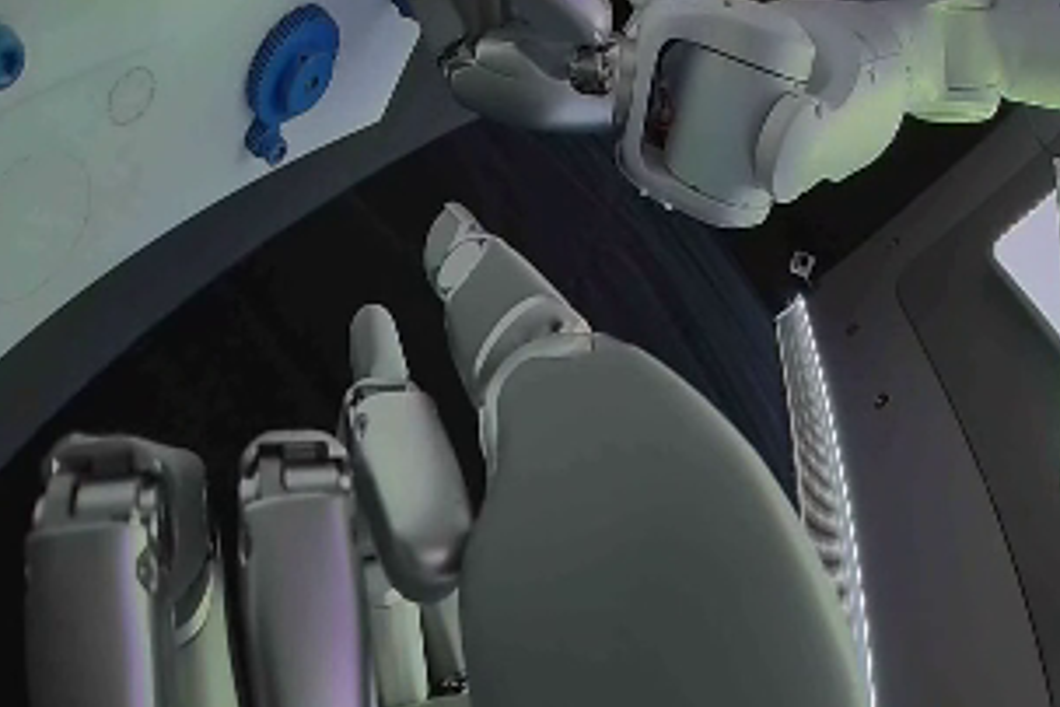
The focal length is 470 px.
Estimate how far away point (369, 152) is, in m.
0.428
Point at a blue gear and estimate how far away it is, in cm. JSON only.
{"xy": [288, 68], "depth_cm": 20.9}
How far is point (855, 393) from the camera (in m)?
1.903
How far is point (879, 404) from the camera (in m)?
1.734
